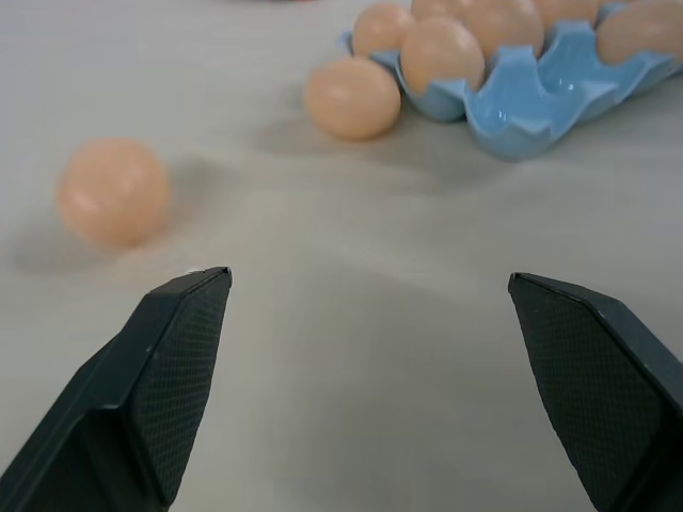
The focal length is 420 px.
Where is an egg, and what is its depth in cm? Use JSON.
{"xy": [352, 95], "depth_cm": 21.2}
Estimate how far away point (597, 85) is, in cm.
20.0
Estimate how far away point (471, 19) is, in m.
0.243
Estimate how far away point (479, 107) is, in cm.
20.5
